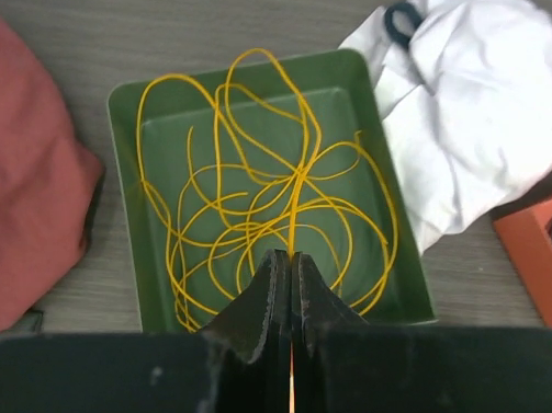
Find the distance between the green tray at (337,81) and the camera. Looks like 34.6 centimeters.
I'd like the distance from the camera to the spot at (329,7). 38.1 centimeters or so.
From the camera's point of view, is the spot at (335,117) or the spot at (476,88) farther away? The spot at (335,117) is further away.
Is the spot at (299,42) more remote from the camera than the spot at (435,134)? yes
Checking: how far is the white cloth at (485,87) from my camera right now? 29.8 centimeters.
